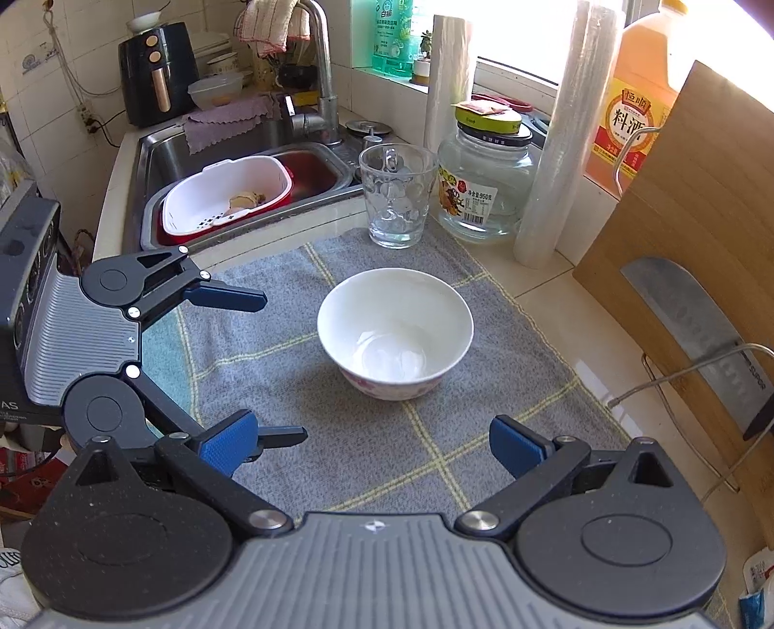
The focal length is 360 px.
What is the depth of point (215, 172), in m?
0.549
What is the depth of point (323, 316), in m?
0.265
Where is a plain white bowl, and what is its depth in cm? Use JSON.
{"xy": [393, 328], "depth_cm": 31.3}
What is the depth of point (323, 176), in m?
0.522
